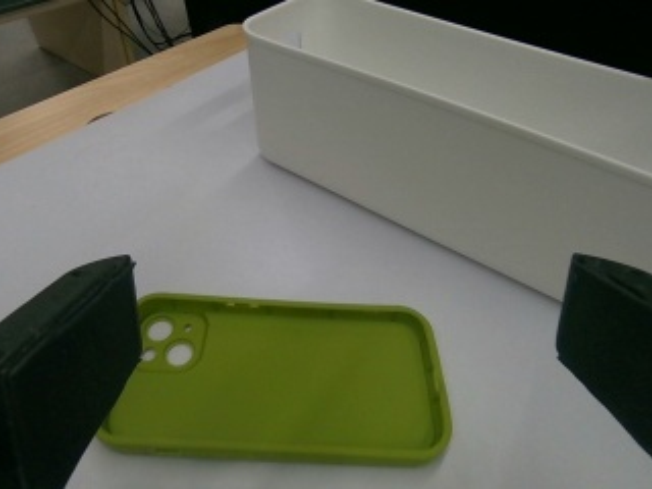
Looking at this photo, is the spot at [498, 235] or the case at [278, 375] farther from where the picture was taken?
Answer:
the spot at [498, 235]
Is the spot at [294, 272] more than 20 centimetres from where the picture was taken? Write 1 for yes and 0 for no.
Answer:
1
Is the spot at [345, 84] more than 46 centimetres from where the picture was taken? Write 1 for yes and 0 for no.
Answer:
0
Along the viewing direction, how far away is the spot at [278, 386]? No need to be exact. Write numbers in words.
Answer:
twenty-one centimetres
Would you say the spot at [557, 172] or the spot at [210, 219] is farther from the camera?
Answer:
the spot at [210, 219]
